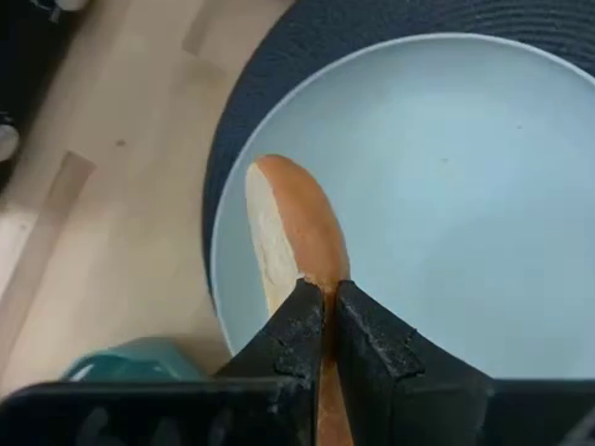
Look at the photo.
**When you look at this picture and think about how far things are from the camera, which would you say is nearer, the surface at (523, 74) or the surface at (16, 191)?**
The surface at (523, 74) sits closer.

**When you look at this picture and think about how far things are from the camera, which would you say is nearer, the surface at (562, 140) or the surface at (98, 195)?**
The surface at (562, 140) sits closer.

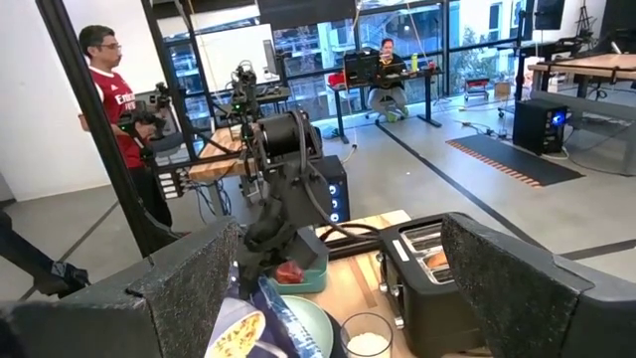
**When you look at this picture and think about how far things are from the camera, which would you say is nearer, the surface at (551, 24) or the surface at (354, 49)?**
The surface at (551, 24) sits closer.

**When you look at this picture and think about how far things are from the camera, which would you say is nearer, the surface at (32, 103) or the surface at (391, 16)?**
The surface at (32, 103) sits closer.

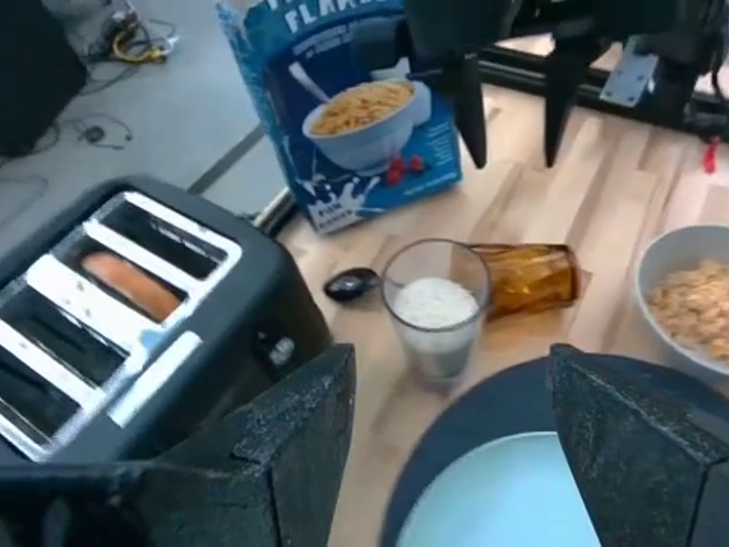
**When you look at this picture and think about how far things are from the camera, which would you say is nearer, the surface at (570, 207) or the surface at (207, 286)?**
The surface at (207, 286) sits closer.

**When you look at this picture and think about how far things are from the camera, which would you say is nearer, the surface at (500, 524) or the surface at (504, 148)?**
The surface at (500, 524) sits closer.

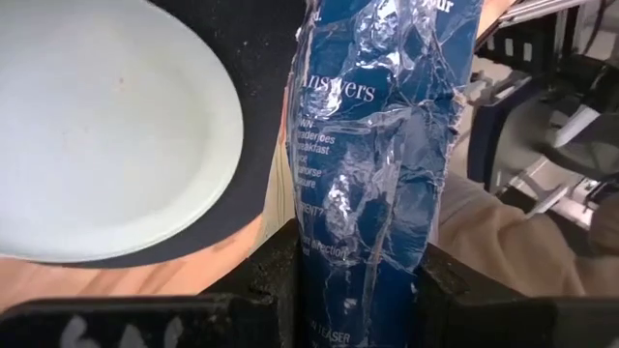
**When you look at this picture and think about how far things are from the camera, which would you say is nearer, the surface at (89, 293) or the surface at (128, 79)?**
The surface at (128, 79) sits closer.

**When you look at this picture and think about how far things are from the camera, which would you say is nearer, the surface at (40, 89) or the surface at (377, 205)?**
The surface at (377, 205) sits closer.

